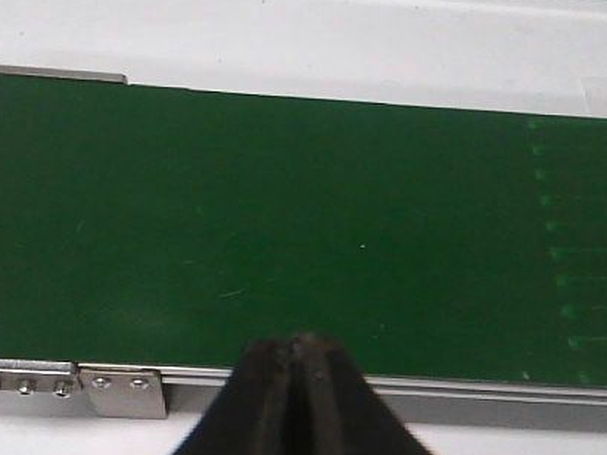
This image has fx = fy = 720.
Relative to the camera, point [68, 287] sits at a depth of 31.4 cm.
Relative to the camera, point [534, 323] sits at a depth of 32.9 cm.
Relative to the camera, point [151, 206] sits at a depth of 33.8 cm.
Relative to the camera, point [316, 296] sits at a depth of 32.5 cm.
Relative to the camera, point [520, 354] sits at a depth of 32.1 cm.
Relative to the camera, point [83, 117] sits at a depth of 35.8 cm.
